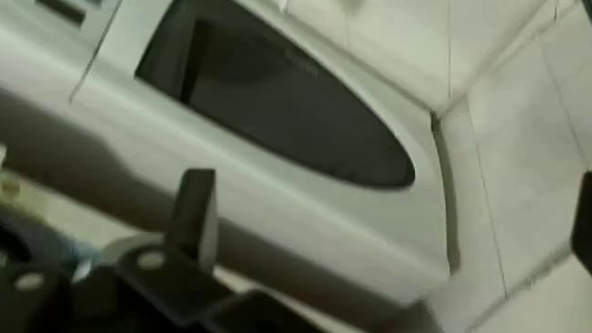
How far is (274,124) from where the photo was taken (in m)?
0.57

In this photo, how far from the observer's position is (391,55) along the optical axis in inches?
29.52

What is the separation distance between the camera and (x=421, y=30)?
0.72 m

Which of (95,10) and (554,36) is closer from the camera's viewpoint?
(95,10)

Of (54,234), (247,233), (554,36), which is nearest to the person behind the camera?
(54,234)

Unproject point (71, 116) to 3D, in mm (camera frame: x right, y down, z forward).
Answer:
(-173, -38, 508)

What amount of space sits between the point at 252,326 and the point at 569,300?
0.39 meters

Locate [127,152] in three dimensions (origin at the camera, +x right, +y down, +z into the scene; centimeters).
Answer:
(-13.5, -1.2, 53.4)

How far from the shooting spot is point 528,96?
661 millimetres

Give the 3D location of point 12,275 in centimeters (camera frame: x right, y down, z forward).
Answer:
(-4.5, 1.7, 10.7)

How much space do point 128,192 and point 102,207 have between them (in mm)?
35

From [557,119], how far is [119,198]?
39.7 centimetres

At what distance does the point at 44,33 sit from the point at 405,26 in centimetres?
40.2

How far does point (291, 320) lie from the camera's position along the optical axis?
93 mm

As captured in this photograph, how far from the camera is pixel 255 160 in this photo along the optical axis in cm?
53.9

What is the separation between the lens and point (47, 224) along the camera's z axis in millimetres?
396

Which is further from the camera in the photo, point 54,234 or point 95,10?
point 95,10

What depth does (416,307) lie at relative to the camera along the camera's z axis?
0.65 meters

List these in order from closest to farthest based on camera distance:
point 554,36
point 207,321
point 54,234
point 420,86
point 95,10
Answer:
point 207,321 → point 54,234 → point 95,10 → point 554,36 → point 420,86

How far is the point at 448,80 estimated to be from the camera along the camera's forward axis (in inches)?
30.34

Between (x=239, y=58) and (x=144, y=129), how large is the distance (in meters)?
0.13

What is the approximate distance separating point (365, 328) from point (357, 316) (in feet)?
0.07

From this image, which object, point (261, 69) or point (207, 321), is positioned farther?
point (261, 69)
